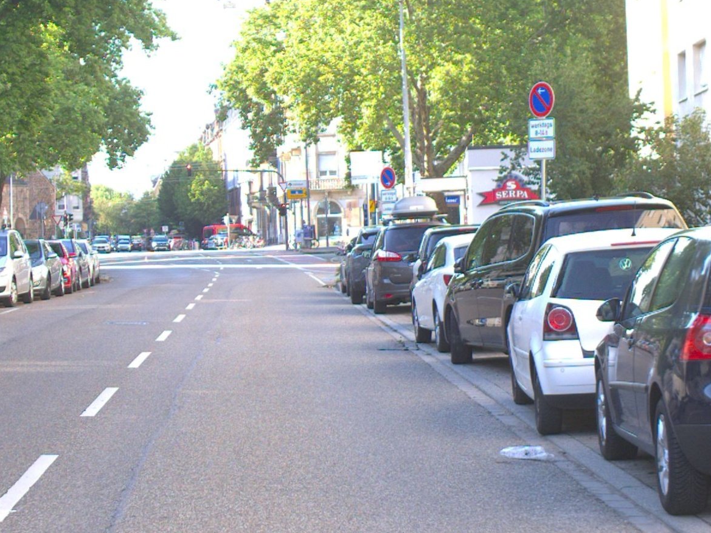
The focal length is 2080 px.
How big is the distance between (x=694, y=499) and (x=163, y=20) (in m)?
49.6

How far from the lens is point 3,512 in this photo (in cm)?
1088

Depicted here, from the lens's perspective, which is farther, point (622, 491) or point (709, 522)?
point (622, 491)

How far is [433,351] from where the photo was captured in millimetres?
25603

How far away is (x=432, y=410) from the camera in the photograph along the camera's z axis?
17244mm

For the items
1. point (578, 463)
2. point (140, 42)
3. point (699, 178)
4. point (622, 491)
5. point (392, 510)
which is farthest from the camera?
point (140, 42)

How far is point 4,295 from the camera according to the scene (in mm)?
40986

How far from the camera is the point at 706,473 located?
10411mm

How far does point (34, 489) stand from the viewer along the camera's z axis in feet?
38.9

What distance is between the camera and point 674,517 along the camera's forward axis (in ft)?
35.4

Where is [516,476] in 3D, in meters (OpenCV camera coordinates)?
(0.98, 1.26, 12.67)

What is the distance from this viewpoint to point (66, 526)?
409 inches

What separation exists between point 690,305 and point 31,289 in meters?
34.8

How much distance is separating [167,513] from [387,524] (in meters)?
1.21

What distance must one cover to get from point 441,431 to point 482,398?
2.93 meters

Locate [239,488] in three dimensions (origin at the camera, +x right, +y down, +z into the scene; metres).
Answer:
(-0.67, 1.28, 12.08)

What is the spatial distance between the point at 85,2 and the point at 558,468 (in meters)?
47.6

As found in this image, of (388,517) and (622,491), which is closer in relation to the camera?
(388,517)

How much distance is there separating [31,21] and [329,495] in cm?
4958

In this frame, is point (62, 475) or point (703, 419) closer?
point (703, 419)

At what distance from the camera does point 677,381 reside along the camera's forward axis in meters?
10.6

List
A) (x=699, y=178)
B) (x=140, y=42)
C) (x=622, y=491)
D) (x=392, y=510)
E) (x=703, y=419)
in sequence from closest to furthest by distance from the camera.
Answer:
(x=703, y=419), (x=392, y=510), (x=622, y=491), (x=699, y=178), (x=140, y=42)

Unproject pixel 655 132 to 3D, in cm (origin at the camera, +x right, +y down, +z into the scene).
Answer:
(821, -364, 5747)
